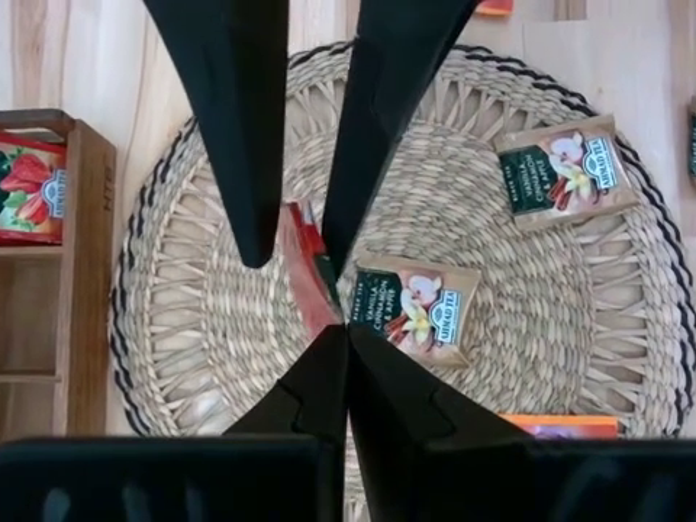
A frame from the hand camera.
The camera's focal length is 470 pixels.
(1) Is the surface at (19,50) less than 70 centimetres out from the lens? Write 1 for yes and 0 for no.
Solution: 1
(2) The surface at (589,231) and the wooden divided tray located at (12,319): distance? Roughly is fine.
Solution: 39 centimetres
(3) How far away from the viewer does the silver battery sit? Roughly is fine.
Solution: No silver battery in view, so I can't say.
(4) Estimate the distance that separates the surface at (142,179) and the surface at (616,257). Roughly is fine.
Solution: It's about 33 centimetres.
